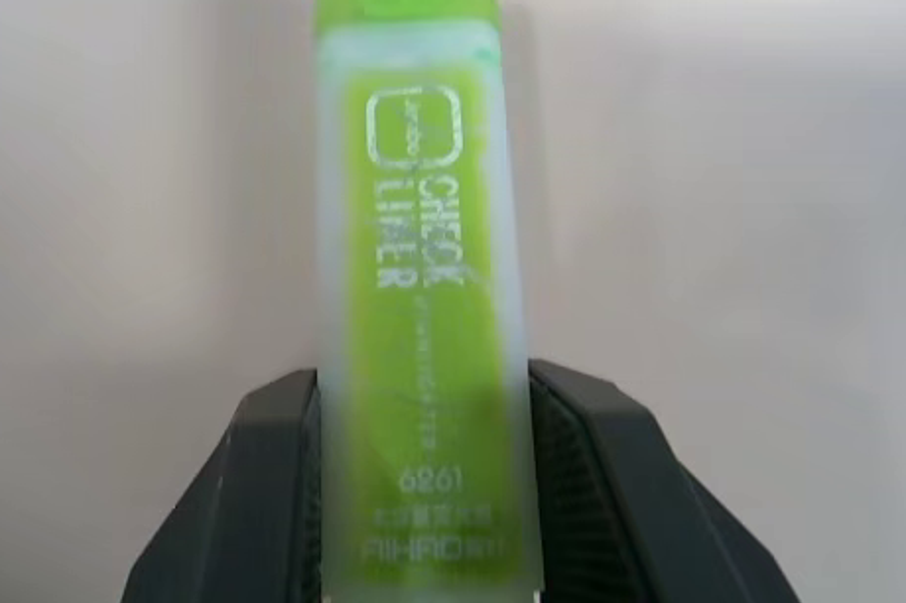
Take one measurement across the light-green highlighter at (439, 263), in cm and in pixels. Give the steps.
True span ≈ 2.1 cm
Endpoints: (322, 265), (515, 262)
Span in the image = √((515 - 322)² + (265 - 262)²) = 193 px
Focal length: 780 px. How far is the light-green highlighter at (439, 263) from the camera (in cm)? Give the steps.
Depth = focal length × true span / span in the image = 780 × 2.1 / 193 = 8.5 cm
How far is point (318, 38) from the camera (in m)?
0.092
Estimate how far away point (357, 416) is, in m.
0.083
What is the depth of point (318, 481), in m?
0.080
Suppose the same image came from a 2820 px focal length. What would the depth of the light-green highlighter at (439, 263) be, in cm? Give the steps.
Depth = focal length × true span / span in the image = 2820 × 2.1 / 193 = 30.7 cm
